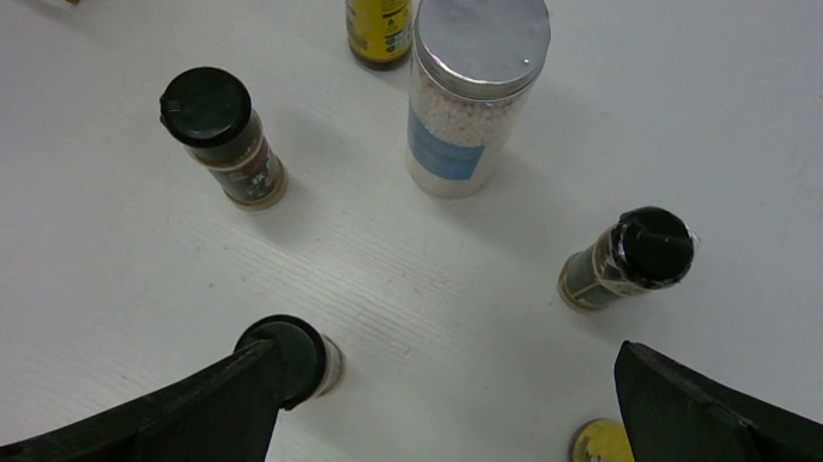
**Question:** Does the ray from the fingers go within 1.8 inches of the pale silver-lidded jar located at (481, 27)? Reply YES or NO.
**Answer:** YES

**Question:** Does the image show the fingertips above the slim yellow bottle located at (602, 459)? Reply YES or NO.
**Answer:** YES

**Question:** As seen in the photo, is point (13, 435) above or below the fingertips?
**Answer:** below

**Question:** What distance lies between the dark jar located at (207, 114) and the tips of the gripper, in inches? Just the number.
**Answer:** 7.1

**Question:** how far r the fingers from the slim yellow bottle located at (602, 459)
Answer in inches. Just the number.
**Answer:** 7.1

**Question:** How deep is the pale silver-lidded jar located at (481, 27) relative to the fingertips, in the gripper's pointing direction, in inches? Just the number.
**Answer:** 5.7

